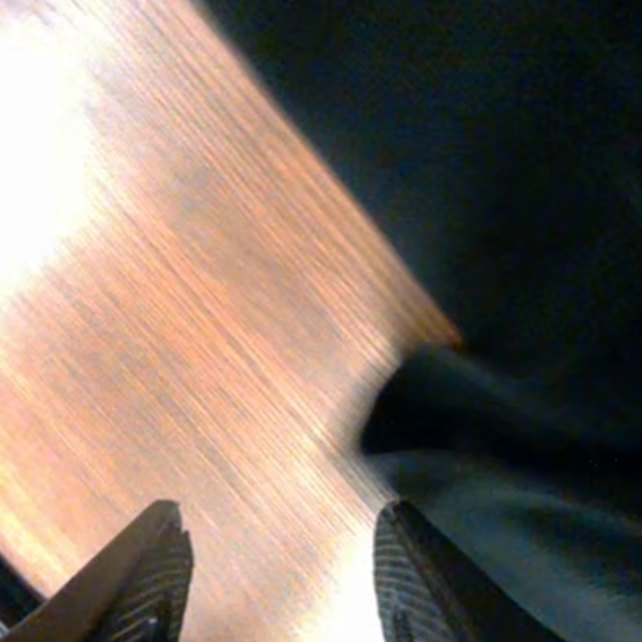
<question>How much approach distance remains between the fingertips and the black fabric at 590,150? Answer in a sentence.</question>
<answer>Projected onto the approach axis, the distance from the fingertips to the black fabric at 590,150 comes to 2.3 centimetres.</answer>
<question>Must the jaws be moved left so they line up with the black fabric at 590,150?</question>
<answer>nope</answer>
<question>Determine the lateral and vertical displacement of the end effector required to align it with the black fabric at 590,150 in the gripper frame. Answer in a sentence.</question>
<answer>To center the black fabric at 590,150 on the tool axis, the gripper moves 4.9 centimetres to the right and 5.7 centimetres up.</answer>
